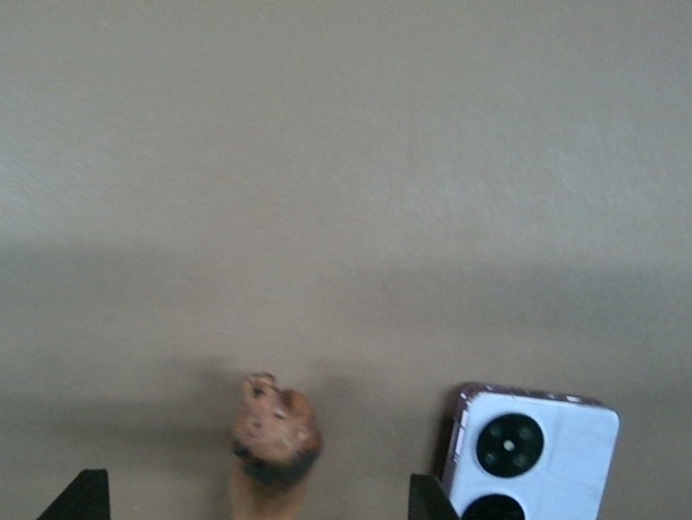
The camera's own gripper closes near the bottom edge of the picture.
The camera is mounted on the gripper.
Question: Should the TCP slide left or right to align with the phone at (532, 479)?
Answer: right

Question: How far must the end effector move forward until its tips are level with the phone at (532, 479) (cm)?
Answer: 6.9

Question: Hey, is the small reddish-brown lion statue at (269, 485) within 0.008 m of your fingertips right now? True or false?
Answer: false

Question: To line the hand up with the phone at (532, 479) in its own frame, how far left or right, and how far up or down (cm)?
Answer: 12.1 to the right; 2.1 down

